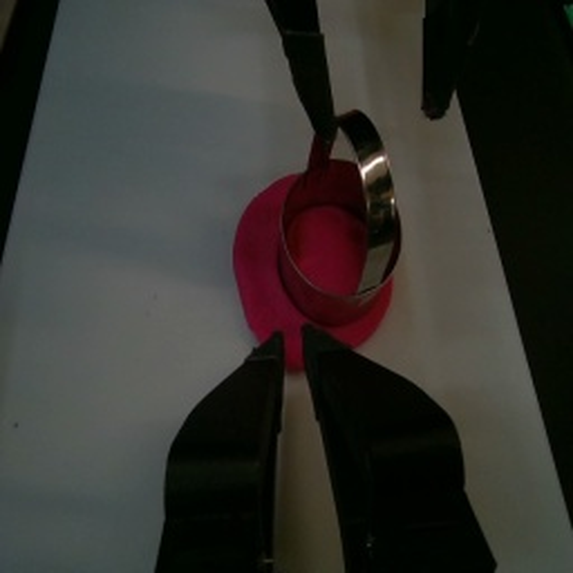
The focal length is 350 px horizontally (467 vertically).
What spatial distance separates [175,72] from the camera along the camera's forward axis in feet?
0.71

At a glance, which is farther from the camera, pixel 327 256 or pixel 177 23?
pixel 177 23

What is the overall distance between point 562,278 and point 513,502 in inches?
3.81

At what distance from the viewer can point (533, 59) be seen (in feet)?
0.79

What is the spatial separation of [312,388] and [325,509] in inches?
1.76

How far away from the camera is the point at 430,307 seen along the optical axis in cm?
17.9

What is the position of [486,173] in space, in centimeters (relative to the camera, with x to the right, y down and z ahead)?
(12.0, -5.1, 20.7)

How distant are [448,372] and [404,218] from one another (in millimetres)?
66

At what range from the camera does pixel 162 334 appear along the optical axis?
167 millimetres

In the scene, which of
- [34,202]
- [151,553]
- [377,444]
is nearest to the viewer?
[377,444]

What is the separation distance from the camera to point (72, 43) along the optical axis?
0.22 meters

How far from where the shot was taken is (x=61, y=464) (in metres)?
0.15

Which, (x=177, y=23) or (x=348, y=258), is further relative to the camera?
(x=177, y=23)

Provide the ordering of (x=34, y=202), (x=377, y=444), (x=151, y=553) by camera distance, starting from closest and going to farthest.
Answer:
(x=377, y=444) → (x=151, y=553) → (x=34, y=202)

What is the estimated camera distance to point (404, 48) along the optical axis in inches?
9.22

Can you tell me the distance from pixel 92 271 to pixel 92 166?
50 millimetres

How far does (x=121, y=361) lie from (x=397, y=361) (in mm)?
131

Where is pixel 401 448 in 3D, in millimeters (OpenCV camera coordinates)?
(24, 25, 72)

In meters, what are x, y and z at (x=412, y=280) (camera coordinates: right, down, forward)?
(0.066, -0.002, 0.183)

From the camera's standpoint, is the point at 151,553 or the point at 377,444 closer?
the point at 377,444

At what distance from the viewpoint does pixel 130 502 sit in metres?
0.14

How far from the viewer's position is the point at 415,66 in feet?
0.75

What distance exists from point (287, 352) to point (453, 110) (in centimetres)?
16.3
